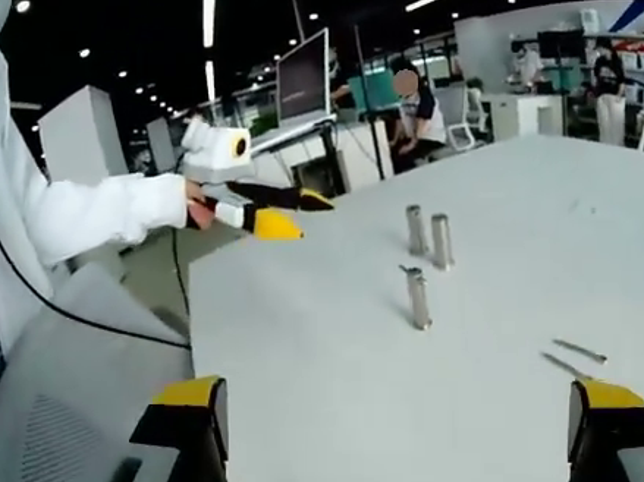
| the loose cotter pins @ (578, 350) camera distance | 17.9 cm |
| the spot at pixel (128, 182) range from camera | 32.3 cm |
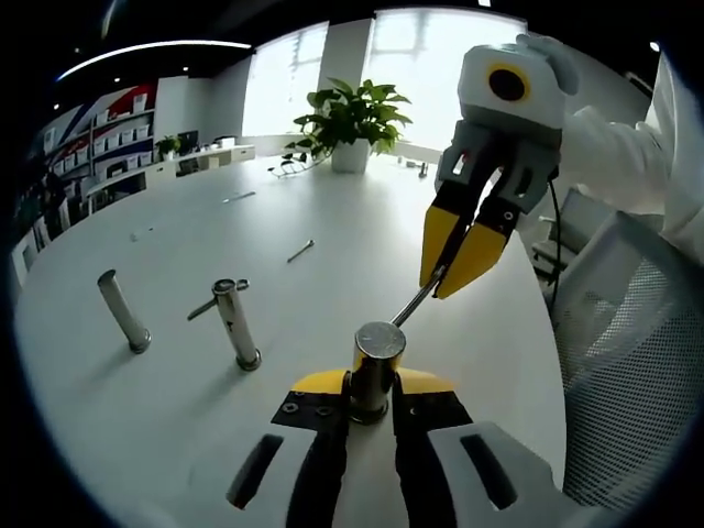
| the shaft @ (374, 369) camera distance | 8.5 cm |
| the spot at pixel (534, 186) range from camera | 11.0 cm |
